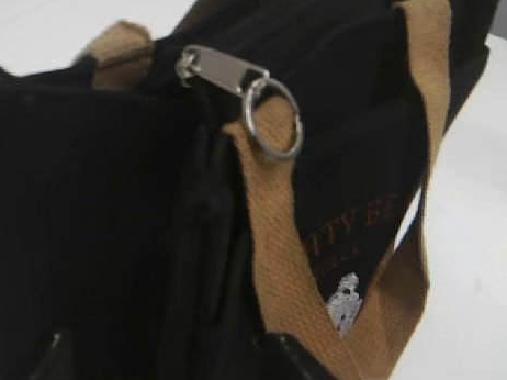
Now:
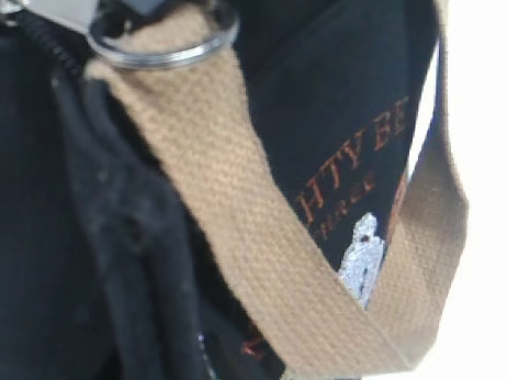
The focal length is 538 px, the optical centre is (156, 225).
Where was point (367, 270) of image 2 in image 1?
[344, 317]
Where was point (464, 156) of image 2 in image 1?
[441, 254]
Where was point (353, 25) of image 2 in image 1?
[368, 135]
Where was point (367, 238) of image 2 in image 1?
[348, 292]
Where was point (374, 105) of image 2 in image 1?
[373, 193]
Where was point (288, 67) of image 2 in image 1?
[318, 153]
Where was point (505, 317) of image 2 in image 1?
out of view
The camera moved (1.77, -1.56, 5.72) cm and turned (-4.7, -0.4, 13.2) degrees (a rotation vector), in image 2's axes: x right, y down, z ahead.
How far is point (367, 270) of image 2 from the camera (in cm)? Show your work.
In image 1: (344, 317)
Lens distortion: small
With the camera's turn undone = (344, 317) rotated by (4.7, 0.4, -13.2) degrees = (358, 227)
Shift in y = 227 - 270 = -43 px
Pixels from centre = 227 - 225 = 2 px
Depth = (focal length × move down - pixels from centre × move ahead) / shift = (538 × (-1.56) - 2 × 5.72) / (-43) = (-839.28 - 11.44) / (-43) = -850.72 / (-43) = 19.8 cm
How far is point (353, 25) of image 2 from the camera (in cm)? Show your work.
In image 1: (368, 135)
Lens distortion: small
With the camera's turn undone = (368, 135) rotated by (4.7, 0.4, -13.2) degrees = (345, 41)
Shift in y = 41 - 25 = 16 px
Pixels from centre = 41 - 225 = -184 px
Depth = (focal length × move down - pixels from centre × move ahead) / shift = (538 × (-1.56) - (-184) × 5.72) / 16 = (-839.28 - (-1052.48)) / 16 = 213.2 / 16 = 13.3 cm
